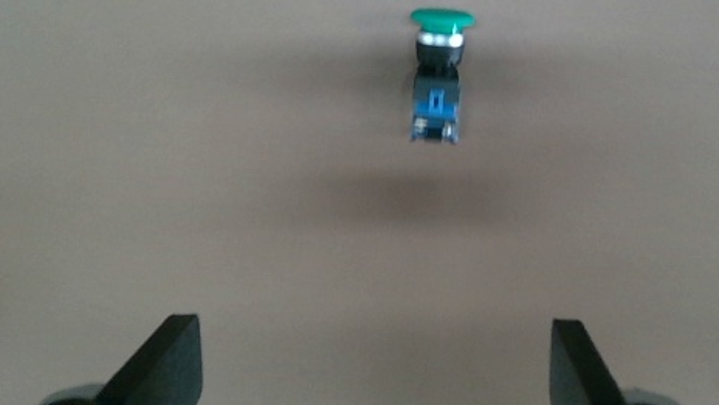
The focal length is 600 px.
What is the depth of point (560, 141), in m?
0.401
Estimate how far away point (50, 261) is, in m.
0.427
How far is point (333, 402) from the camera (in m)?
0.446
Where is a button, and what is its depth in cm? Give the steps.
Pixel: (439, 78)
Edge pixels: (429, 139), (444, 10)
Span in pixels = √((444 − 429)² + (139 − 10)²) = 130 px
Real span ≈ 7.9 cm
Depth = focal length × real span / span in pixels = 600 × 7.9 / 130 = 36.5 cm
